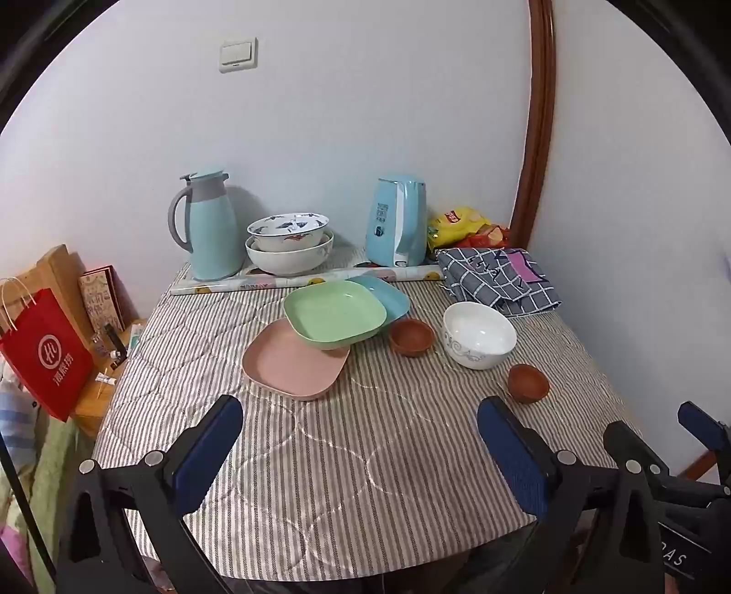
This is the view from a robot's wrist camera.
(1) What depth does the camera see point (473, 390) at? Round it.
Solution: 15 inches
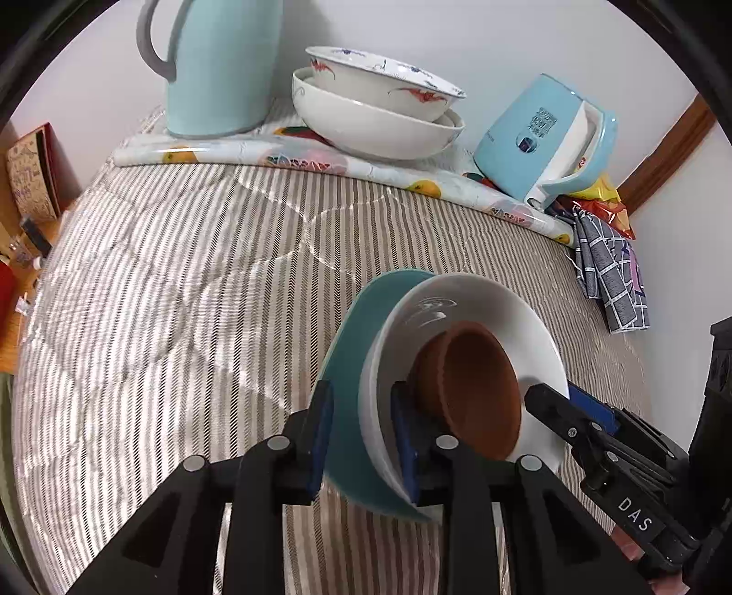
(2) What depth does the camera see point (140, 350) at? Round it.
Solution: 5 inches
